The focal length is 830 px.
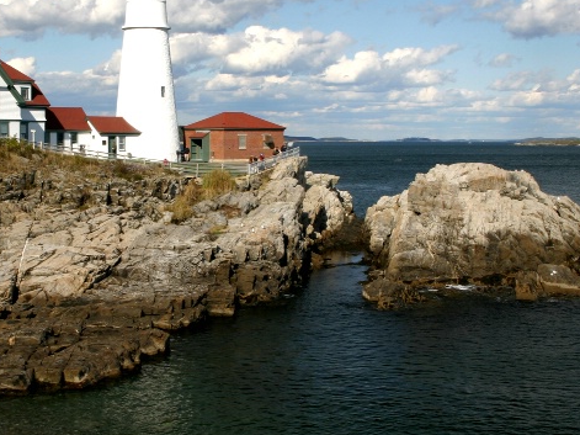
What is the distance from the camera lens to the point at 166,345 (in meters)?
28.8

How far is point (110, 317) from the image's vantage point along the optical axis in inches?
1215

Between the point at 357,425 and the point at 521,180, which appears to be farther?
the point at 521,180

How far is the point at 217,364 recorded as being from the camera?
27856 millimetres

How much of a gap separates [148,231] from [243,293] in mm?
5663

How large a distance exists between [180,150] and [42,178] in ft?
42.1

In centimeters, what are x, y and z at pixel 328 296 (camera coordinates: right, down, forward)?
(172, 359, 3844)

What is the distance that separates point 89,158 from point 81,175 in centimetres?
282

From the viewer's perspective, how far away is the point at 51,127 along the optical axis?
159 feet

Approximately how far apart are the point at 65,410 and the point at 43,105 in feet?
92.1

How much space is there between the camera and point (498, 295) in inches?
1495

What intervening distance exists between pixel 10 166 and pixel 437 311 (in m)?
22.3

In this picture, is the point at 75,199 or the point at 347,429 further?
the point at 75,199

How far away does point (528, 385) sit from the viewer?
86.7 ft

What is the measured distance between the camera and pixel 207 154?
53556 mm

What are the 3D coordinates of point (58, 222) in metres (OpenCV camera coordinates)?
(-10.72, 0.23, 37.97)

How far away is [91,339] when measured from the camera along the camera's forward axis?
28.3 m

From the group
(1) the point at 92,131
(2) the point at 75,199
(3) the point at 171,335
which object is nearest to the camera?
(3) the point at 171,335

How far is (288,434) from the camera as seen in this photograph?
22284mm

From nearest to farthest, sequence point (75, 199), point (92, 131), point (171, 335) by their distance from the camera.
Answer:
point (171, 335) → point (75, 199) → point (92, 131)

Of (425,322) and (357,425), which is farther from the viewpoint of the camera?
(425,322)

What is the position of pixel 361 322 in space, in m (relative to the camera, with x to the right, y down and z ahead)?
(2.83, 4.18, 33.80)

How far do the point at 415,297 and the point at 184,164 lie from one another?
17.5 meters
